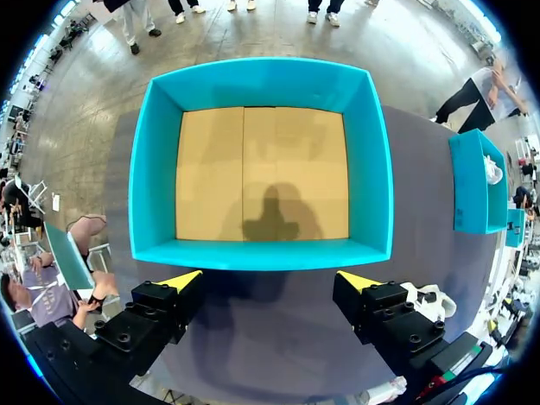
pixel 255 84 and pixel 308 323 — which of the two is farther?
pixel 308 323

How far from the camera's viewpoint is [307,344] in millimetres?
340

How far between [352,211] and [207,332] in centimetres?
42.7

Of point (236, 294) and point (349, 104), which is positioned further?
point (236, 294)

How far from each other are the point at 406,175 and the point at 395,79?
0.32 meters

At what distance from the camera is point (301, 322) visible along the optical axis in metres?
0.34

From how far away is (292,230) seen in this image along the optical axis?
0.34m

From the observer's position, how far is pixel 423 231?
0.35 meters

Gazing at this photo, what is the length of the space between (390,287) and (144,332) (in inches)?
4.03

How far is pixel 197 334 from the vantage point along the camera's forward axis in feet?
1.11

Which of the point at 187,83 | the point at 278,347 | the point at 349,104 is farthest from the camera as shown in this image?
the point at 278,347

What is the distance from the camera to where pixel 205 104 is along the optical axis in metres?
0.32

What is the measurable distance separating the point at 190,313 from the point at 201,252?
7.16 inches

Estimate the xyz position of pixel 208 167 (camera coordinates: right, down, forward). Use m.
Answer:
(-0.121, -0.069, 0.343)

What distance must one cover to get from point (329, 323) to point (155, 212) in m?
0.43

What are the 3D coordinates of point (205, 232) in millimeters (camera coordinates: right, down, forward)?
(-127, 59, 341)

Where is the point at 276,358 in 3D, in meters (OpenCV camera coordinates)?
(0.015, 0.397, 0.339)

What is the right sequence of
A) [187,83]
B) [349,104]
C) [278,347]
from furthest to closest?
[278,347]
[349,104]
[187,83]

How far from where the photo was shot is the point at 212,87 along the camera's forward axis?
27.2 centimetres

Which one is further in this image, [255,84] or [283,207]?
[283,207]

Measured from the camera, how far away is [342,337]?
340 mm

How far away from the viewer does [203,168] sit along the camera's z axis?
0.34m

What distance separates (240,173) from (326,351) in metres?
0.48
